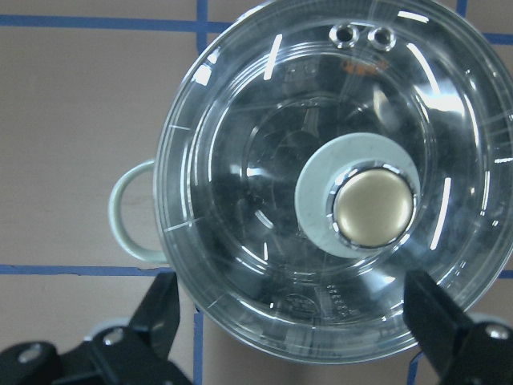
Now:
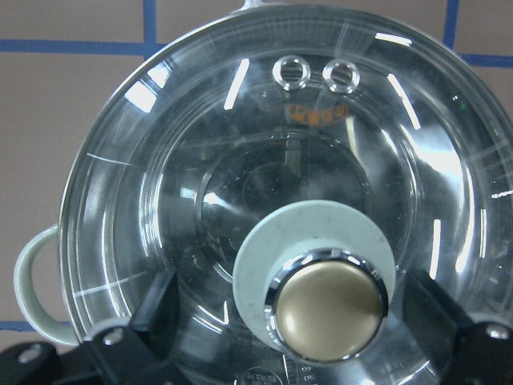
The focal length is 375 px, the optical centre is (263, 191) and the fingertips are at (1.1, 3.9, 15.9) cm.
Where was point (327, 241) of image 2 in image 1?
[371, 158]
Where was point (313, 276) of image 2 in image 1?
[363, 181]
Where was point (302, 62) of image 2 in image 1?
[353, 27]
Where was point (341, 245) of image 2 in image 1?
[383, 159]
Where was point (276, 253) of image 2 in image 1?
[331, 171]
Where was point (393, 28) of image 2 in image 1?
[418, 1]
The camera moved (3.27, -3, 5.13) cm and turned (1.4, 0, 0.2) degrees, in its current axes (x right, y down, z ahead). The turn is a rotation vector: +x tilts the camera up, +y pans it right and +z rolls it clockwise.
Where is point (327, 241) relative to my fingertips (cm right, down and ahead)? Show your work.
Same point in image 1: (371, 158)
Lens distortion: small
Without the rotation = (371, 158) rotated by (-1.4, 0, -0.2) degrees = (371, 167)
Parallax in y = 167 - 241 = -74 px
Pixels from centre = 167 - 191 = -24 px
Depth = (focal length × move down - pixels from centre × move ahead) / parallax = (375 × (-3) - (-24) × 5.13) / (-74) = (-1125 - (-123.12)) / (-74) = -1001.88 / (-74) = 13.5 cm
Right of the camera = (x - centre x) × depth / focal length = (327 - 263) × 13.5 / 375 = 2.3 cm
Down from the camera = (y - centre y) × depth / focal length = (241 - 191) × 13.5 / 375 = 1.8 cm
Offset = (right, down, depth) - fingertips = (2.3, 1.8, 13.5) - (1.1, 3.9, 15.9) = (1.2, -2.1, -2.4) cm
Between the fingers? no
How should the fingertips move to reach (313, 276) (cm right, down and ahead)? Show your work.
Same point in image 1: (363, 181)
Lens distortion: small
Without the rotation = (363, 181) rotated by (-1.4, 0, -0.2) degrees = (363, 190)
Parallax in y = 190 - 276 = -86 px
Pixels from centre = 190 - 191 = -1 px
Depth = (focal length × move down - pixels from centre × move ahead) / parallax = (375 × (-3) - (-1) × 5.13) / (-86) = (-1125 - (-5.13)) / (-86) = -1119.87 / (-86) = 13.0 cm
Right of the camera = (x - centre x) × depth / focal length = (313 - 263) × 13.0 / 375 = 1.7 cm
Down from the camera = (y - centre y) × depth / focal length = (276 - 191) × 13.0 / 375 = 2.9 cm
Offset = (right, down, depth) - fingertips = (1.7, 2.9, 13.0) - (1.1, 3.9, 15.9) = (0.6, -1.0, -2.9) cm
Between the fingers? maybe
